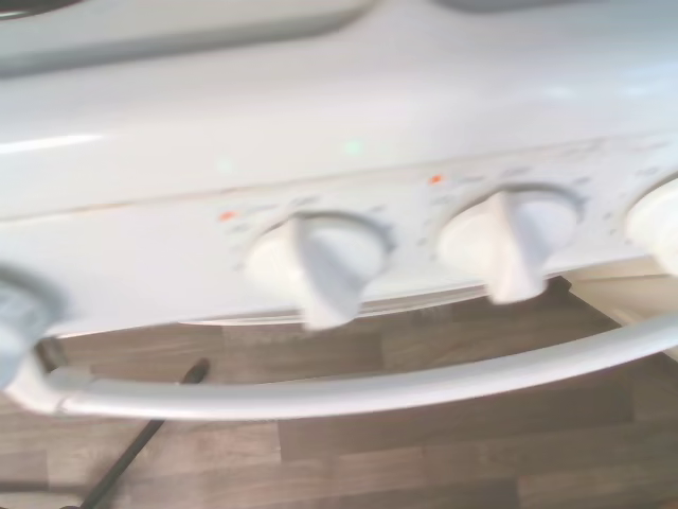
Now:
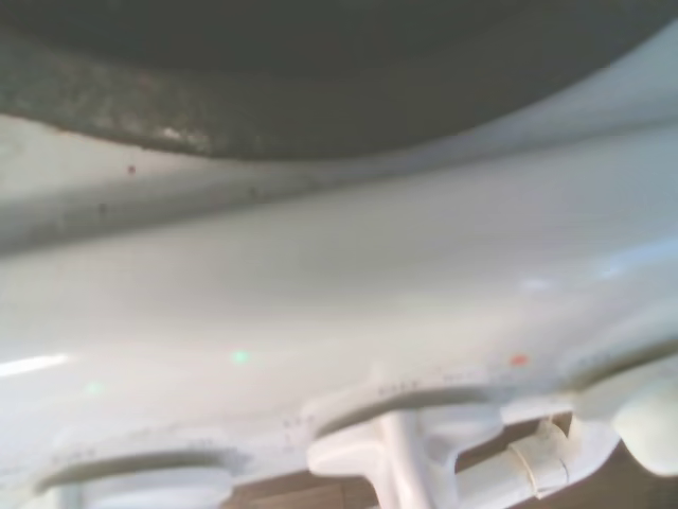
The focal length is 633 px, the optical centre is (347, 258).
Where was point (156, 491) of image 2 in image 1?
[555, 207]
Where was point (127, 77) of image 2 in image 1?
out of view
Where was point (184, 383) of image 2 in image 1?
[638, 95]
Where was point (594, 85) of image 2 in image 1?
out of view
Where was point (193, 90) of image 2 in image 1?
out of view
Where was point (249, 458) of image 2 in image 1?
[585, 217]
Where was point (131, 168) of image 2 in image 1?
out of view
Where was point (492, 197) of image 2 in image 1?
out of view
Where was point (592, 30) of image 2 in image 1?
out of view
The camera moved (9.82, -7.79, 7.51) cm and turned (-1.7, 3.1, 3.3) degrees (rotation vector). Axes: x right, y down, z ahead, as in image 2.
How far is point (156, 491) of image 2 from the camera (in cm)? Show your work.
In image 1: (555, 207)
Lens distortion: small
Corrected for the turn = (555, 207) rotated by (1.7, -3.1, -3.3) degrees = (515, 178)
Parallax in x = 515 - 156 = 359 px
Pixels from centre = 515 - 347 = 168 px
Depth = (focal length * move right - pixels from centre * move ahead) / parallax = (633 * 9.82 - 168 * 7.51) / 359 = (6216.06 - 1261.68) / 359 = 4954.38 / 359 = 13.8 cm
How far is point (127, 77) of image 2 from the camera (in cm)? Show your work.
In image 1: out of view, so can't triangulate
Depth ~ 10.9 cm
